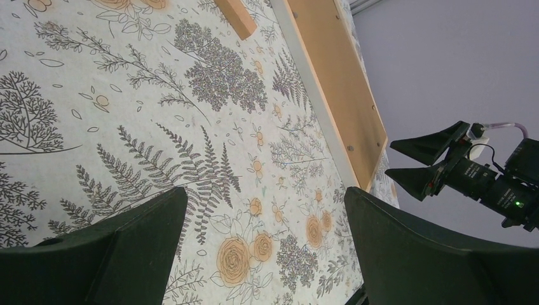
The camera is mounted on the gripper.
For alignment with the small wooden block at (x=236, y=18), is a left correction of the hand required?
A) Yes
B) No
A) Yes
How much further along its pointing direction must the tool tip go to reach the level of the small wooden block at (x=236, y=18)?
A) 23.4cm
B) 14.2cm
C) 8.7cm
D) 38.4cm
A) 23.4cm
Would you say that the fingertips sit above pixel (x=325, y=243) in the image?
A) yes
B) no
A) yes
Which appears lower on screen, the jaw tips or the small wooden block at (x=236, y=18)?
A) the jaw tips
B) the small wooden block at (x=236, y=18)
A) the jaw tips
